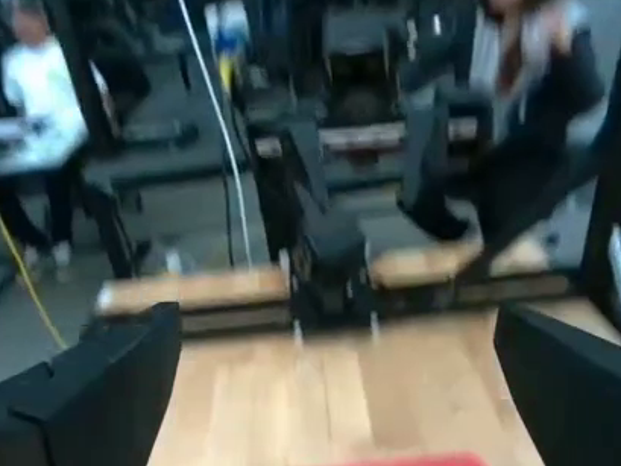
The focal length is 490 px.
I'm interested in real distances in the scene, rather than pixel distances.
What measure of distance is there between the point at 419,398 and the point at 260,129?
0.379 m

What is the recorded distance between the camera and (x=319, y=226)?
638mm

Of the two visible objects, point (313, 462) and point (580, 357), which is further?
point (313, 462)

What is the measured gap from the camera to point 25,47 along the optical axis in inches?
88.47

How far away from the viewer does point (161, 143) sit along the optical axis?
106.3cm

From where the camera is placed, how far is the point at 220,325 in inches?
28.53

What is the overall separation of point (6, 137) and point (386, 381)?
2131mm

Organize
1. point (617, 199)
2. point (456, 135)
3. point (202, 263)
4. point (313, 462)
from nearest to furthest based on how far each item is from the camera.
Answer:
point (456, 135) < point (313, 462) < point (617, 199) < point (202, 263)

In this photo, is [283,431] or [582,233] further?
[582,233]

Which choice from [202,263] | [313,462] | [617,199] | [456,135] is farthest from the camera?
[202,263]

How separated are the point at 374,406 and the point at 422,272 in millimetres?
262

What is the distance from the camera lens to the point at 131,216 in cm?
298.7

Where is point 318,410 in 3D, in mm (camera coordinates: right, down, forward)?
(8, 212, 585)

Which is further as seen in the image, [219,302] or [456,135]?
[219,302]

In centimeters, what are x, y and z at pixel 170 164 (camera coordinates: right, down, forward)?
(-28.8, -14.0, 99.2)

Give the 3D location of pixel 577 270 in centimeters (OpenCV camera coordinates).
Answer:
(37.5, 5.4, 71.4)

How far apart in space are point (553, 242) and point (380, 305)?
12.89 inches

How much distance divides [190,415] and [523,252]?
570 millimetres

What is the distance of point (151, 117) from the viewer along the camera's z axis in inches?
46.63

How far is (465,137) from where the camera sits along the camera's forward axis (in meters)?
0.392

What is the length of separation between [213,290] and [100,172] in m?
0.400

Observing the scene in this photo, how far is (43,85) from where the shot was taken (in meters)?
2.282

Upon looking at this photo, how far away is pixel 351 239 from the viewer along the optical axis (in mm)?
643
